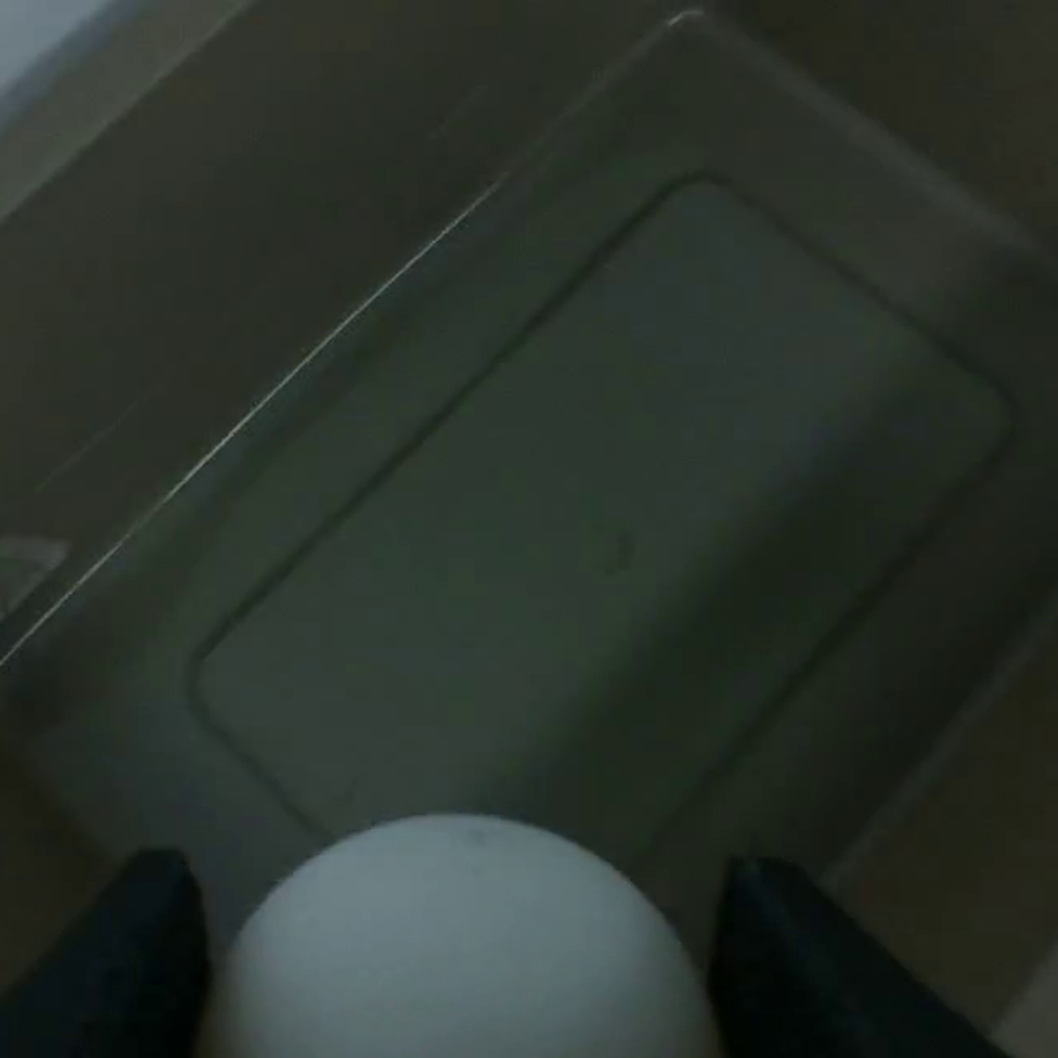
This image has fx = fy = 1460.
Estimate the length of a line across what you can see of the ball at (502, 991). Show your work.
Real size ≈ 3.4 cm
Edge pixels: (211, 991), (703, 991)
Apparent size = 703 - 211 = 492 px
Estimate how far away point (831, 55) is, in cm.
34.7
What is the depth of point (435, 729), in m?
0.30
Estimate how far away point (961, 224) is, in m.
0.34
